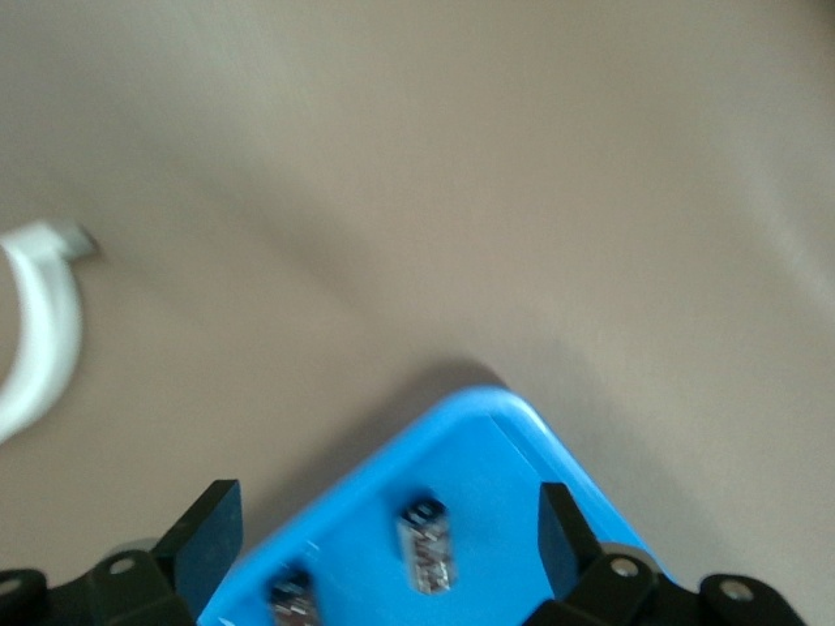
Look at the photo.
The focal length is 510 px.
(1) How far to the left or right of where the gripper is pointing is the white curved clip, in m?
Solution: 0.178 to the left
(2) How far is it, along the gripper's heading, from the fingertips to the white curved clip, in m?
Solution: 0.092
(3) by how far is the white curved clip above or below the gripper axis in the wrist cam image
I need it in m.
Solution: 0.089 up
